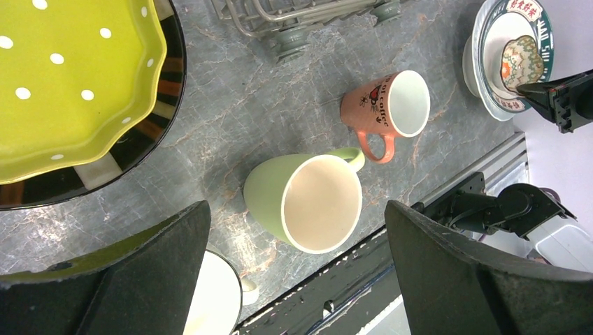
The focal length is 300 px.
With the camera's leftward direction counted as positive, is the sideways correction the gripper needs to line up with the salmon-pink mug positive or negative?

negative

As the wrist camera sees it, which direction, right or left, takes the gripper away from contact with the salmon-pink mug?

left

